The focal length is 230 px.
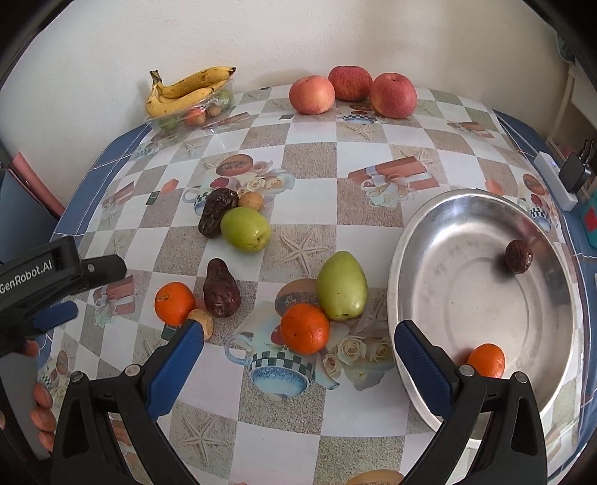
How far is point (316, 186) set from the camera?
0.787 ft

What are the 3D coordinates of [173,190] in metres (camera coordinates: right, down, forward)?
(-0.175, -0.093, 0.281)

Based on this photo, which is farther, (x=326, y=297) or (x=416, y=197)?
(x=416, y=197)

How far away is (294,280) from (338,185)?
0.12 meters

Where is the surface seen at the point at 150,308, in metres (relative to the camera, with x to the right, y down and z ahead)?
(-0.157, 0.056, 0.204)

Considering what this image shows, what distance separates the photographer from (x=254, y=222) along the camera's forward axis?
19.3cm

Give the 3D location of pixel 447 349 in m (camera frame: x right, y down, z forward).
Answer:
(0.123, 0.076, 0.147)

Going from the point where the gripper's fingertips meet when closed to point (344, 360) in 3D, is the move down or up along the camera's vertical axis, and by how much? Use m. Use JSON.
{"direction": "down", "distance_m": 0.043}

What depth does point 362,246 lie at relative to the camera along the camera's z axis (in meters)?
0.20

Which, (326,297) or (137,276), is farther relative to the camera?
(137,276)

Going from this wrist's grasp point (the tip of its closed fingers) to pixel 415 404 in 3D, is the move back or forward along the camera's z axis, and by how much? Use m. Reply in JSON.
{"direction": "back", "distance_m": 0.021}

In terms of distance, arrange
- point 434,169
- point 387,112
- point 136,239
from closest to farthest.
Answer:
point 434,169, point 136,239, point 387,112

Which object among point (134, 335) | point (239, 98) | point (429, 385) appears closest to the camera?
point (429, 385)

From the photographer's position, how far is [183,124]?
0.37 meters

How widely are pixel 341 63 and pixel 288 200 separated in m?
0.37

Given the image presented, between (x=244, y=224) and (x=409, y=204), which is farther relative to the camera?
(x=409, y=204)

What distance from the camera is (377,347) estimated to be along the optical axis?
6.30 inches

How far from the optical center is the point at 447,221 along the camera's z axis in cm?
18.4

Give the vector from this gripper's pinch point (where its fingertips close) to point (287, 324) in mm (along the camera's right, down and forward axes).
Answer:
(-8, 11, 24)

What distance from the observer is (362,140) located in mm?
260

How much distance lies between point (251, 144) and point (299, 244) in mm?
181

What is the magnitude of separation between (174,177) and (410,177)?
1.060ft

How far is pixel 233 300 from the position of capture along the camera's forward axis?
17.1 cm

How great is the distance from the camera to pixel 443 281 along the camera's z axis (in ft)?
0.57

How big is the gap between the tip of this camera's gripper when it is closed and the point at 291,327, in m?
0.03

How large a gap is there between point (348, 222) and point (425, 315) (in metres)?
0.11

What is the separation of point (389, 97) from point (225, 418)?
0.43m
